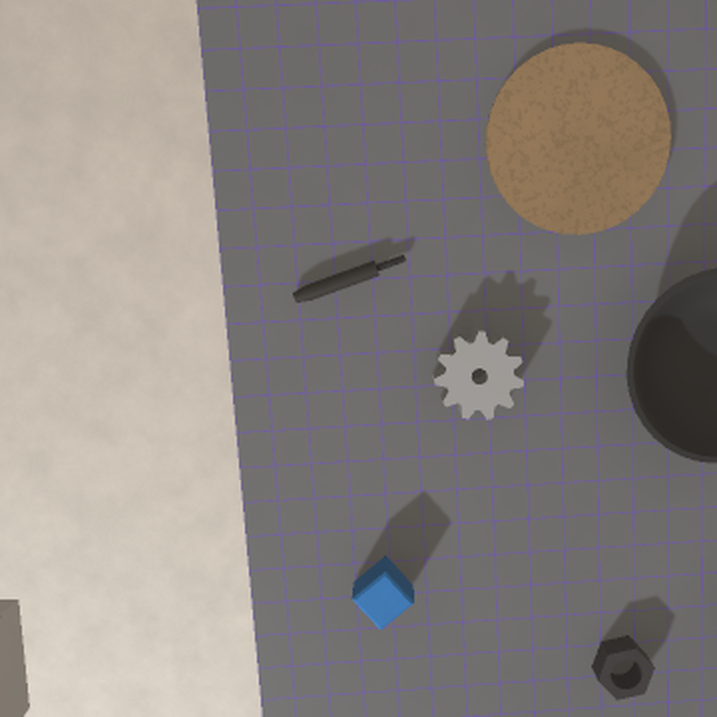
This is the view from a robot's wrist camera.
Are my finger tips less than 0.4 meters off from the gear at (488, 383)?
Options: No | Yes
Yes
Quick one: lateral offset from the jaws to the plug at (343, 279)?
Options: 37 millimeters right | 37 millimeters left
37 millimeters left
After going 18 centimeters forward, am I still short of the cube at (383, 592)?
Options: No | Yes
Yes
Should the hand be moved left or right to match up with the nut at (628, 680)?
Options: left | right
right
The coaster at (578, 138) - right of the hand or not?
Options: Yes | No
Yes
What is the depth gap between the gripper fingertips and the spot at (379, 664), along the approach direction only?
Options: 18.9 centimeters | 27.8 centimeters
27.8 centimeters
